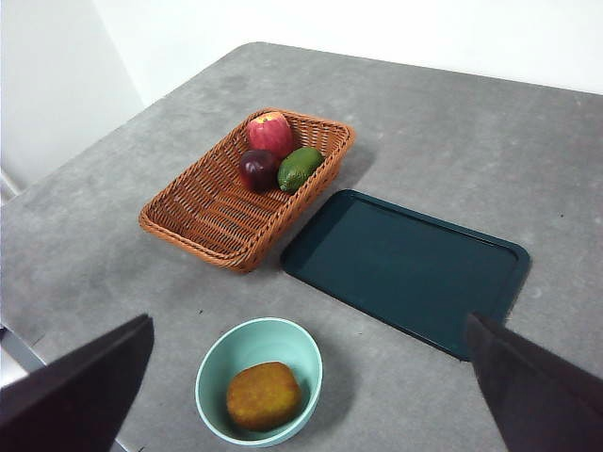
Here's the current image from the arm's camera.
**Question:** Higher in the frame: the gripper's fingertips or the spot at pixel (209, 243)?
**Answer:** The spot at pixel (209, 243).

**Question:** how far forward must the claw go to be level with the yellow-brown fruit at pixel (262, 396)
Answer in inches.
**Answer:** 8.0 inches.

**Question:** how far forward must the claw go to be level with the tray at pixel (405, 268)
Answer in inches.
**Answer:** 13.8 inches.

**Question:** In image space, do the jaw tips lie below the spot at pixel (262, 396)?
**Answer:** No.

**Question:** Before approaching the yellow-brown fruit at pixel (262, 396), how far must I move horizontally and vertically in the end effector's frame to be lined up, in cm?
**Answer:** 4.3 centimeters left and 21.8 centimeters down.

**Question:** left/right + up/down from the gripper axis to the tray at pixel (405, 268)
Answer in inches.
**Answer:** 4.5 inches right and 6.3 inches down.

